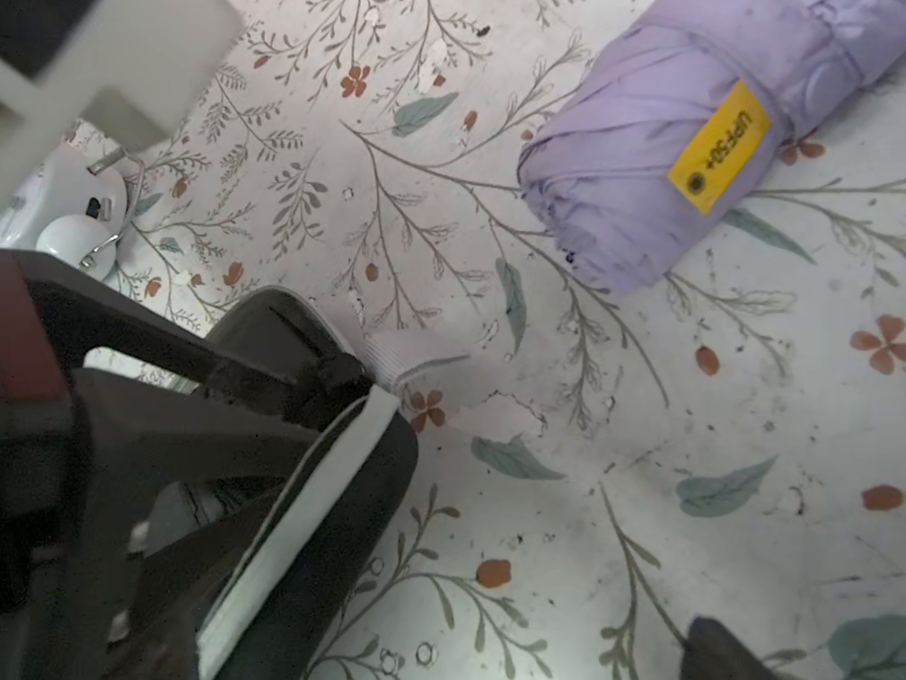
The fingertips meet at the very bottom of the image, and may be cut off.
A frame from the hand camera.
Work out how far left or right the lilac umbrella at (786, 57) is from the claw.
8.8 centimeters to the right
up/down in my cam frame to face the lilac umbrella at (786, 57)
up
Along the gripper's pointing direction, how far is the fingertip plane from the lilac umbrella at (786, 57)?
approx. 10.4 centimeters
